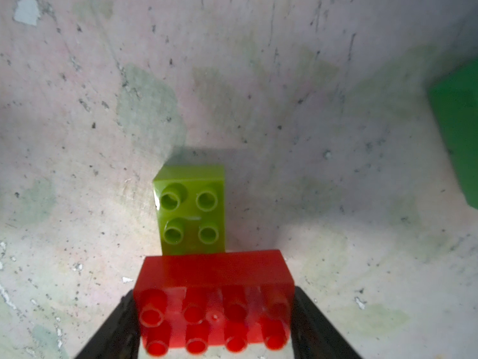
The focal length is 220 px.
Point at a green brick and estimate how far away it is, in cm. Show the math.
Position in the image: (188, 187)
Edge pixels: (156, 210), (224, 209)
Size in the image = √((224 − 156)² + (210 − 209)²) = 68 px
Real size ≈ 2.8 cm
Depth = focal length × real size ÷ size in the image = 220 × 2.8 ÷ 68 = 9.1 cm
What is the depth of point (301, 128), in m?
0.104
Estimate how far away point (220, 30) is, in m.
0.093
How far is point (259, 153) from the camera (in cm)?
10.9
